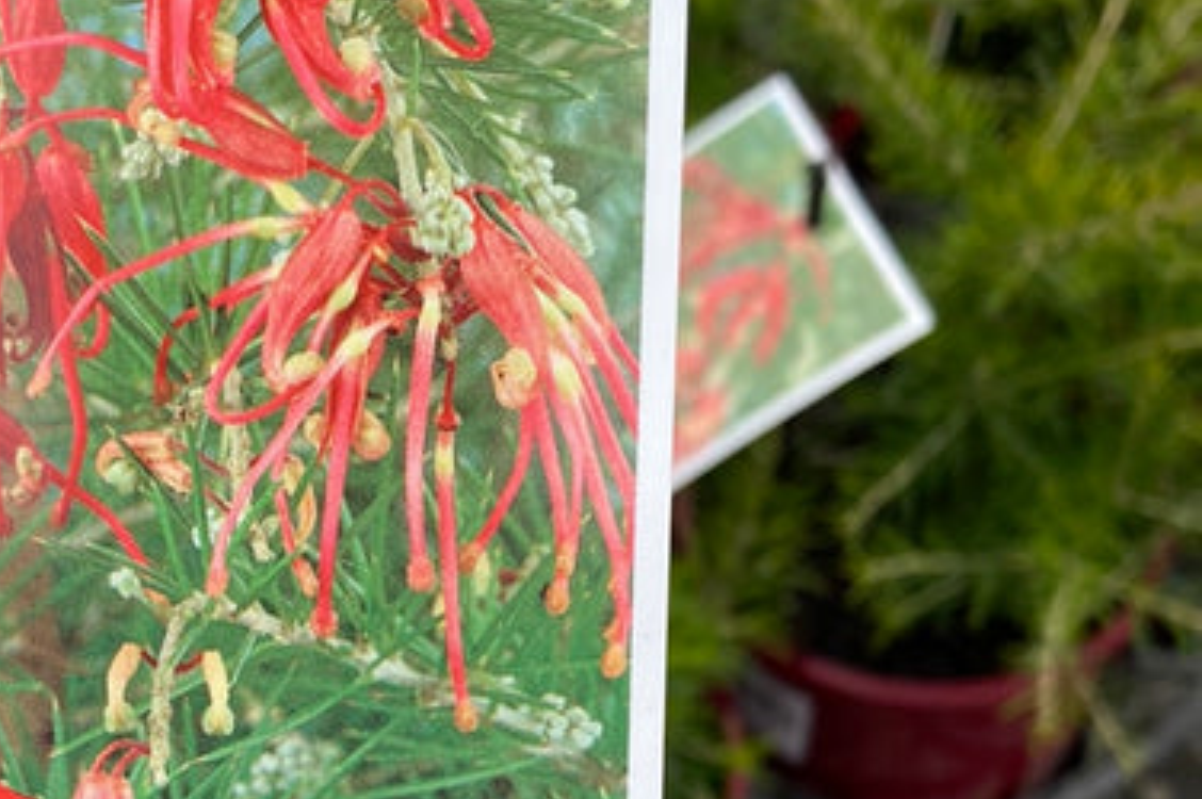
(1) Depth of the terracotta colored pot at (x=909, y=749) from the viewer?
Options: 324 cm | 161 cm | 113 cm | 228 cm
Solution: 113 cm
